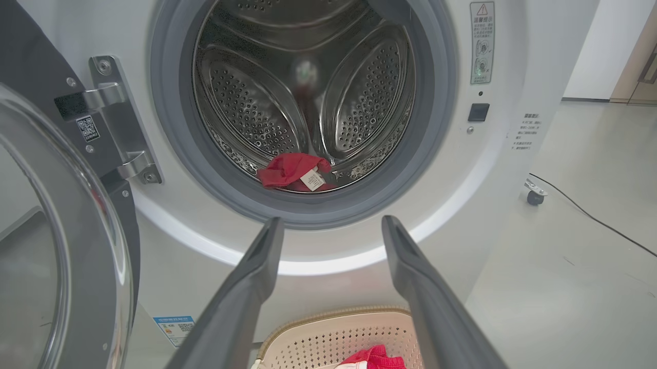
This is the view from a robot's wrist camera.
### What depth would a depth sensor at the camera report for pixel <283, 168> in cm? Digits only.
39.7

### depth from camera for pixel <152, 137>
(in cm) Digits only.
26.0

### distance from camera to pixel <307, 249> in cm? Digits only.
36.0

